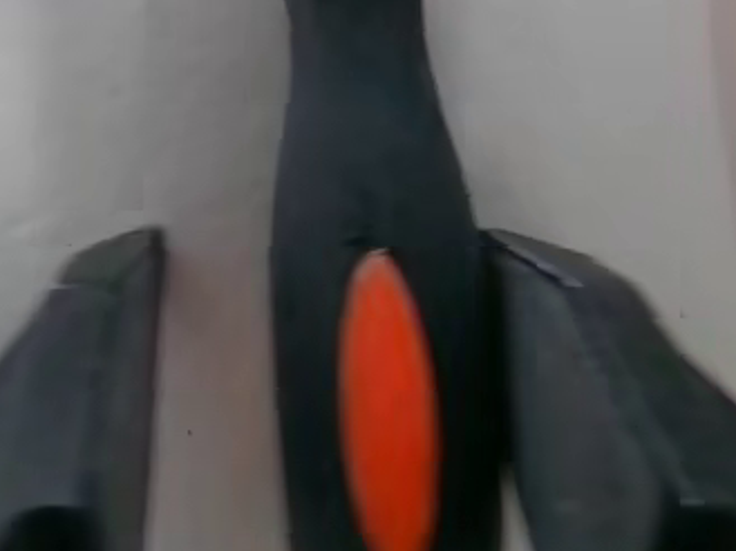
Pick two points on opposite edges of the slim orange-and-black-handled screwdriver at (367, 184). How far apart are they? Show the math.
True size ≈ 1.9 cm
Edge pixels: (276, 193), (461, 176)
Size in the image = √((461 − 276)² + (193 − 176)²) = 186 px
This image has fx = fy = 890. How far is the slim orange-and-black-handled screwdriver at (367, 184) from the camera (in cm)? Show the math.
Distance = focal length × true size / size in the image = 890 × 1.9 / 186 = 9.1 cm
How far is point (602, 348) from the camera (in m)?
0.07
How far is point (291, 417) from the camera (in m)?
0.09
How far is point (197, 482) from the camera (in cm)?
10.1
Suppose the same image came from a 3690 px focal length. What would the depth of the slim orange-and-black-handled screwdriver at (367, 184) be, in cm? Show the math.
Distance = focal length × true size / size in the image = 3690 × 1.9 / 186 = 37.7 cm
